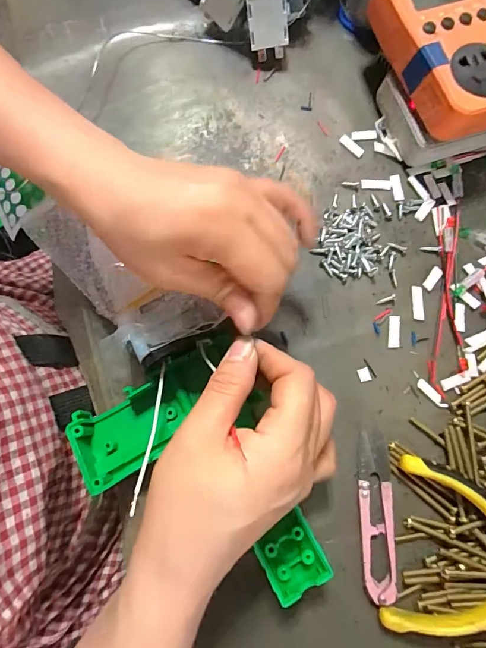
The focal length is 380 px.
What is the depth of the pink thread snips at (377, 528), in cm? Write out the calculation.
Edges: (372, 429), (381, 606)
True size ≈ 11.4 cm
Size in pixels = sqrt((381 - 372)^2 + (606 - 429)^2) = 177 px
Depth = focal length * true size / size in pixels = 380 * 11.4 / 177 = 24.5 cm
